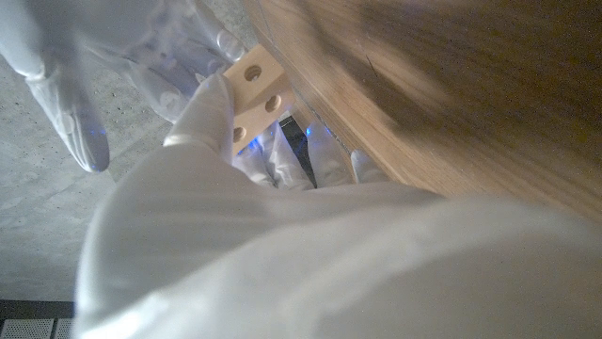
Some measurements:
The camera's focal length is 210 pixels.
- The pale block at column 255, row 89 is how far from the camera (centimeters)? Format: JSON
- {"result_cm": 12.0}
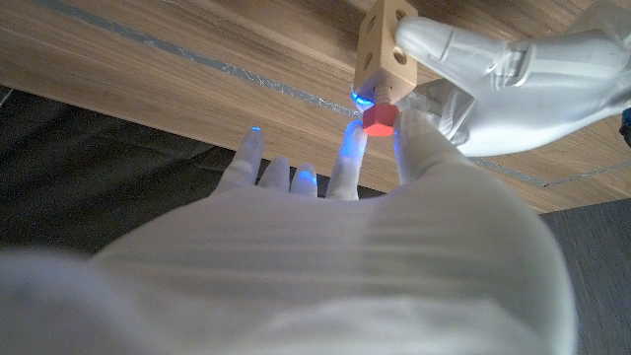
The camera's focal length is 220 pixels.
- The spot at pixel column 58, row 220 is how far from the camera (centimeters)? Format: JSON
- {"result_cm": 41.3}
